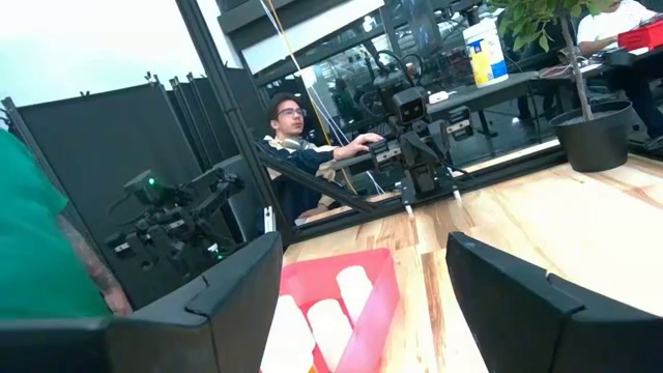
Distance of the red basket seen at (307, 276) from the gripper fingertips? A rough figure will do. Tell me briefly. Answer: My estimate: 17 in.
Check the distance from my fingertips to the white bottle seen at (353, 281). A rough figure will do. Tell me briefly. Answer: Something like 13 in.
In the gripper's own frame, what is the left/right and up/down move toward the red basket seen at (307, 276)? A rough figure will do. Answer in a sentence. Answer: Move 2 in to the left and 10 in down.
